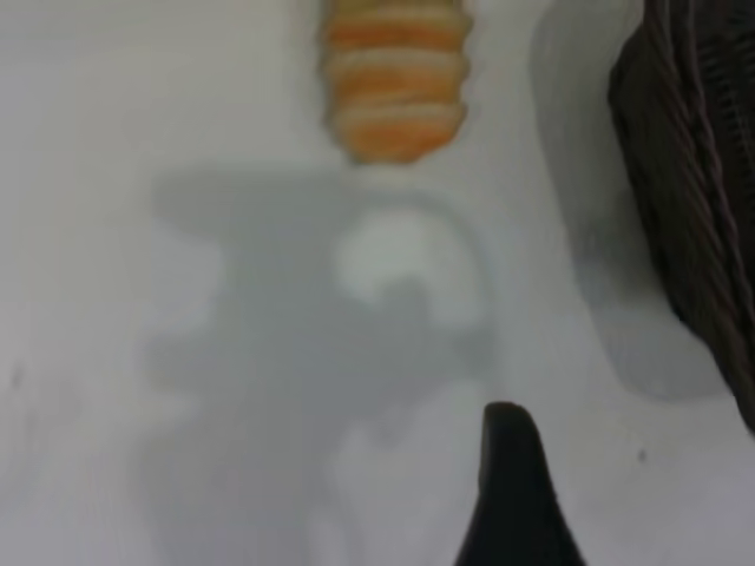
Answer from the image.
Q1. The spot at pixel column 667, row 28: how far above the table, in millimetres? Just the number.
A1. 97

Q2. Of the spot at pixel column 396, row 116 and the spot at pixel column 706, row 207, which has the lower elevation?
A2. spot at pixel column 396, row 116

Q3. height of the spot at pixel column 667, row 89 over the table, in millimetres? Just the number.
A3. 95

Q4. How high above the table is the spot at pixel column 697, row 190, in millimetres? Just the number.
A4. 99

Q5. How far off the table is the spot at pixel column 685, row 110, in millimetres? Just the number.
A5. 98

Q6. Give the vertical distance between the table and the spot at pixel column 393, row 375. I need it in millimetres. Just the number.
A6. 0

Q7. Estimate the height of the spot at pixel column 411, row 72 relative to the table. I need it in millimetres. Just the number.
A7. 38

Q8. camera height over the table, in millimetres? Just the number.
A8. 340

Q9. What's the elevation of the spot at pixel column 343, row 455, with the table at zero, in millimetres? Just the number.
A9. 0

